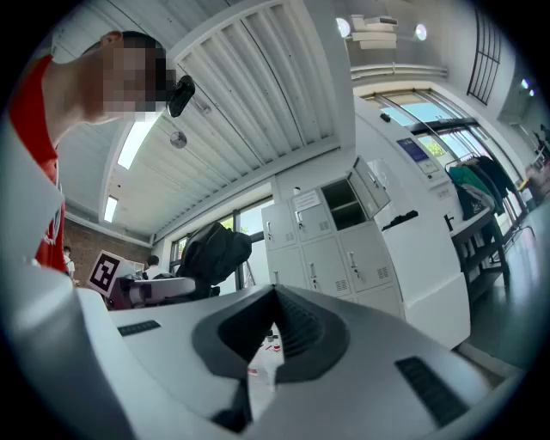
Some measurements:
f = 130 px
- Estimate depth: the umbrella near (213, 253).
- About 0.19 m from the camera.
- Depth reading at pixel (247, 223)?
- Estimated at 2.36 m.
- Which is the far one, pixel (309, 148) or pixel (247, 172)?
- Pixel (247, 172) lies farther out.
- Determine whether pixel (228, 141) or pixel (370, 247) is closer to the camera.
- Pixel (370, 247) sits closer.
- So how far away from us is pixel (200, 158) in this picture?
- Somewhere near 1.72 m.
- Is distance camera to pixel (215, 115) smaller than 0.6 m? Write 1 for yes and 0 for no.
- 0
